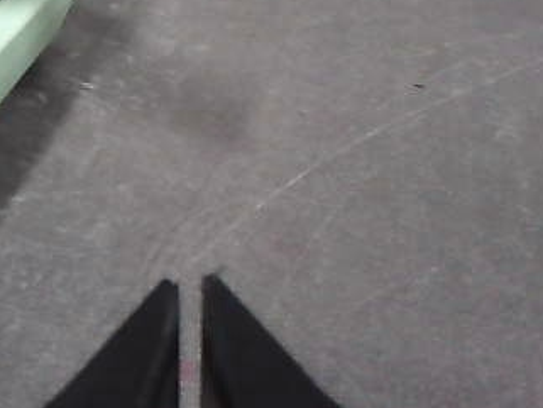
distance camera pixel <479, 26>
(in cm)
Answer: 55.1cm
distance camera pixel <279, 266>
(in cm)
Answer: 31.2cm
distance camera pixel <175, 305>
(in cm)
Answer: 11.5cm
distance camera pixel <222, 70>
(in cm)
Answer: 42.3cm
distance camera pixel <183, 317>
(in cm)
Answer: 27.9cm
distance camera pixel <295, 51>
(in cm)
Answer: 46.1cm
